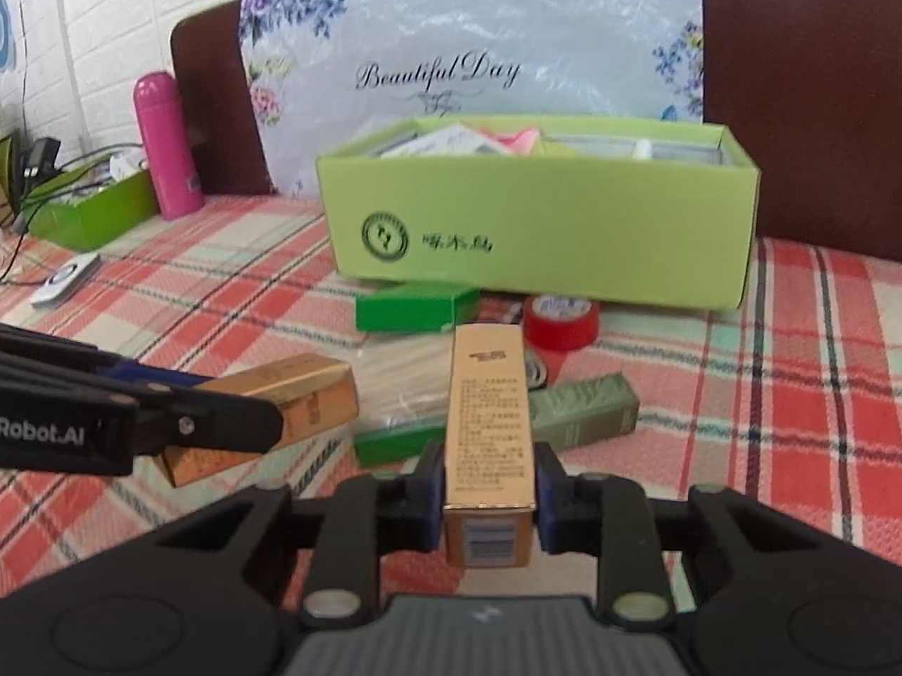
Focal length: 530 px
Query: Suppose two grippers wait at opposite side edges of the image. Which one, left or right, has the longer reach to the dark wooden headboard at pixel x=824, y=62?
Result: left
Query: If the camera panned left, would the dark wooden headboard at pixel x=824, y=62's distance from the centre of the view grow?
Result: yes
